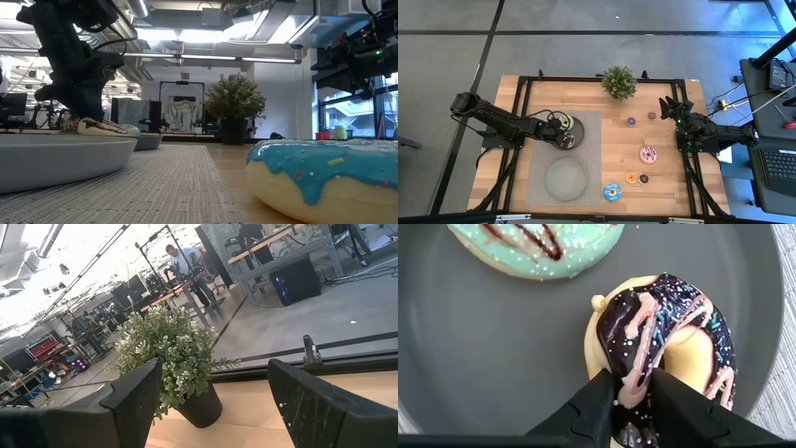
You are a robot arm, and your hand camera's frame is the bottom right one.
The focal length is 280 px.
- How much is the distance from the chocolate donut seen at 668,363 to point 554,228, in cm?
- 7.2 cm
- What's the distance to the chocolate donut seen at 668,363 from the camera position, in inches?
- 4.5 in
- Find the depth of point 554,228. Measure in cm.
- 10.9 cm
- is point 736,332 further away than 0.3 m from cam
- No
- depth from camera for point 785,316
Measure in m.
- 0.177 m
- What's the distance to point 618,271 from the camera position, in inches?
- 5.7 in
